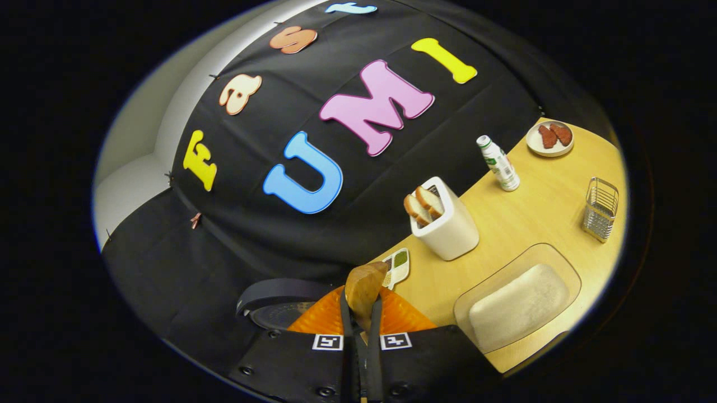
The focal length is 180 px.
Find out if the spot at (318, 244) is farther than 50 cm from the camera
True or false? True
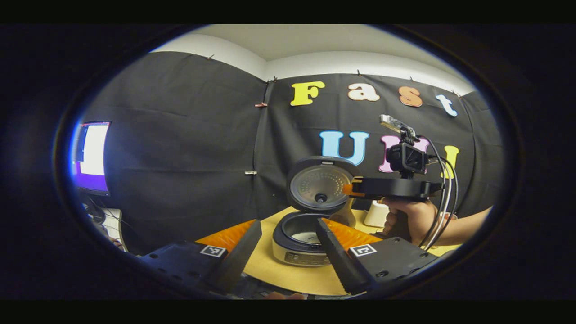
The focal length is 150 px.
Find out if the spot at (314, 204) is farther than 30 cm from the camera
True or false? True
